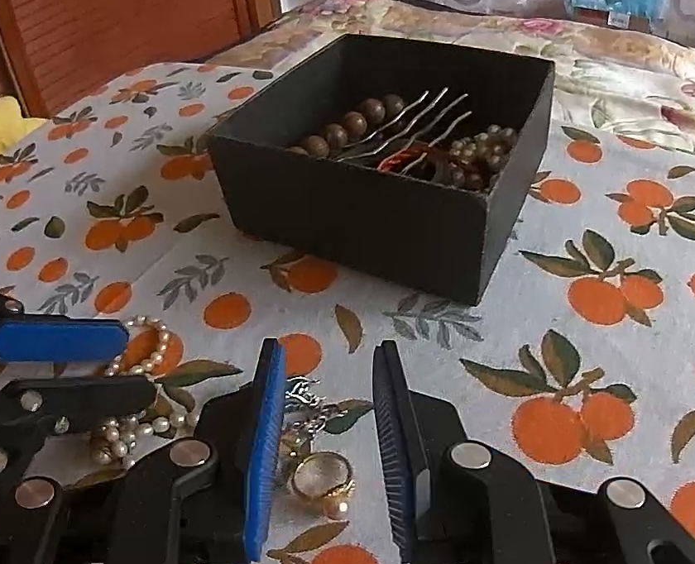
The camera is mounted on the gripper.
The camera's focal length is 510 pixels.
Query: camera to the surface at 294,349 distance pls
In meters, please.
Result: 0.198m from the camera.
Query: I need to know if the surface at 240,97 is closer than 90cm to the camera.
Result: Yep.
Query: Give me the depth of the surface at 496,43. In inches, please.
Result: About 44.2in.
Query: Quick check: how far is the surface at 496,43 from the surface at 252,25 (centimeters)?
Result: Roughly 69.1cm.
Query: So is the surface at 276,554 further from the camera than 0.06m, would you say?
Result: Yep.
